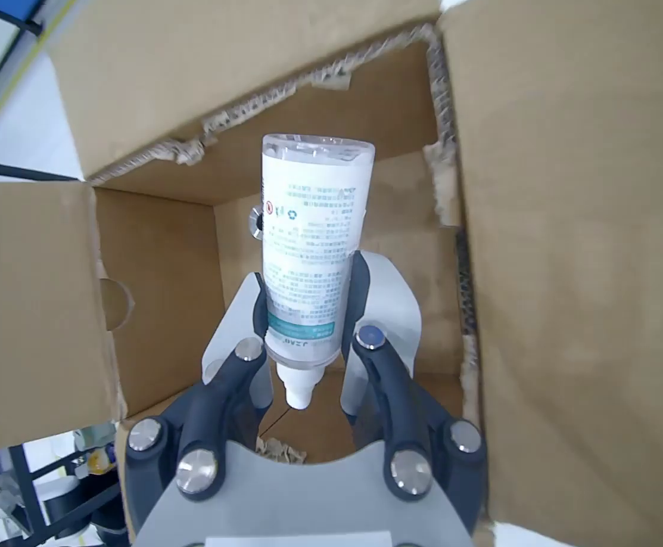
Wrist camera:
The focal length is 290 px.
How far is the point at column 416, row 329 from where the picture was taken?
9.5 centimetres.

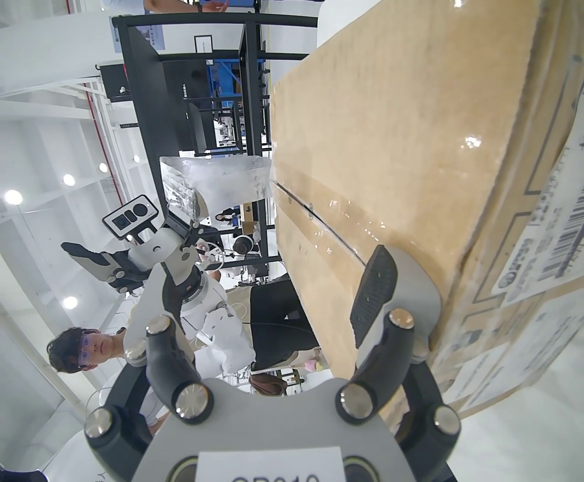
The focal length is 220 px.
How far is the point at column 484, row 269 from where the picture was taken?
6.7 centimetres.

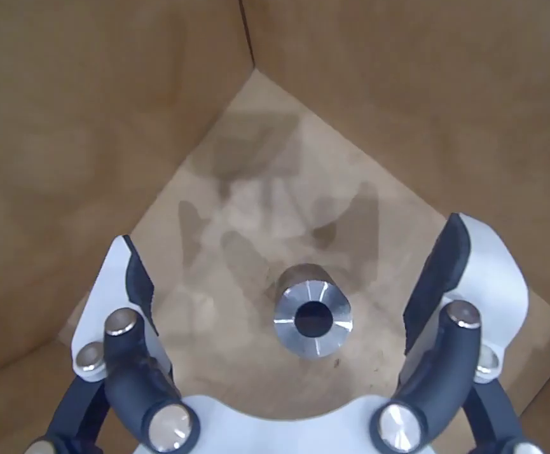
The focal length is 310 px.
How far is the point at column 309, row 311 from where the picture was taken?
15.2 centimetres.

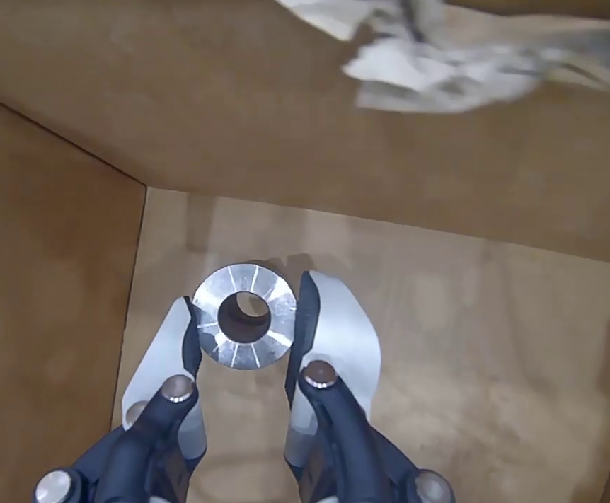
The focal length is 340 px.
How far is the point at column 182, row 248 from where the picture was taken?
19.9 centimetres.

